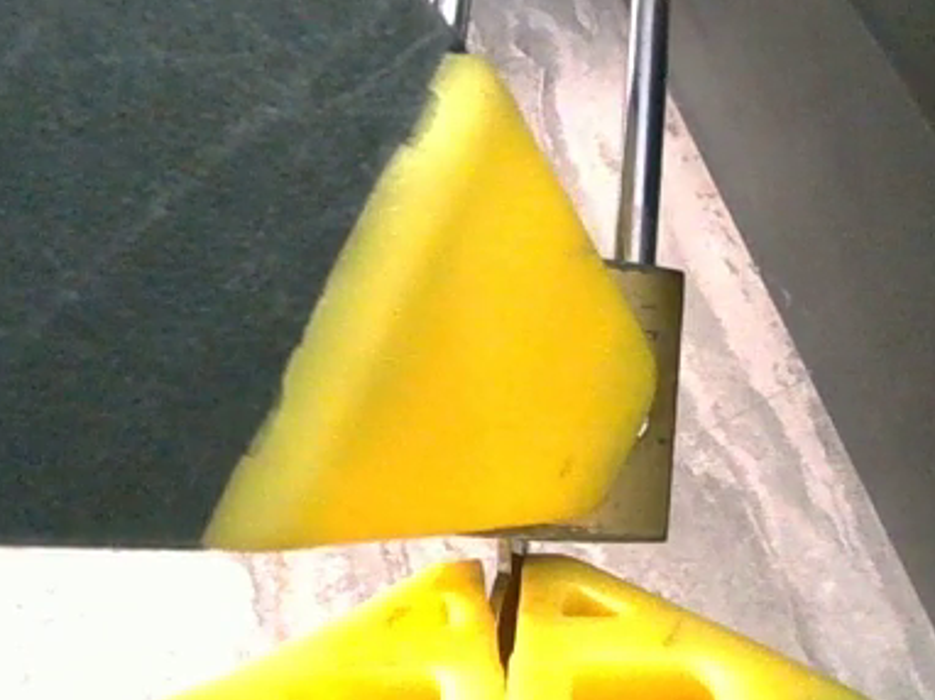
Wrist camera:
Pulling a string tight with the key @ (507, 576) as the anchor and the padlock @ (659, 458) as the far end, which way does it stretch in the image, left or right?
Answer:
right
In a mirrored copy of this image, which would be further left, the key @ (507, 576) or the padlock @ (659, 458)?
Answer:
the padlock
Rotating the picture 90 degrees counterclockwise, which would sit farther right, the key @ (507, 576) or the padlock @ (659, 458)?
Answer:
the key
